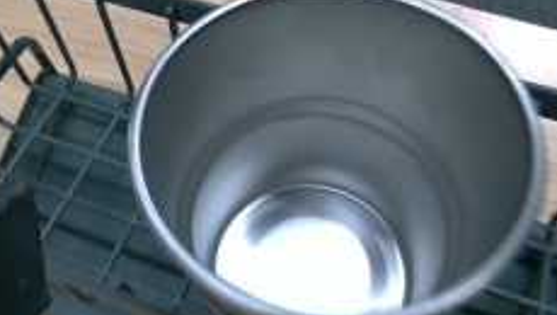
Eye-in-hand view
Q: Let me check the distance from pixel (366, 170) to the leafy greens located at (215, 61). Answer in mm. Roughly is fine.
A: leafy greens not visible
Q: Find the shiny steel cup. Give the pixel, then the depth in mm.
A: (337, 149), 161 mm
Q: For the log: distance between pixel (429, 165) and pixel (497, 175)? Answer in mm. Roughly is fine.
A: 29 mm
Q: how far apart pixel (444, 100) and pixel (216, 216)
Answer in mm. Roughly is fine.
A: 73 mm
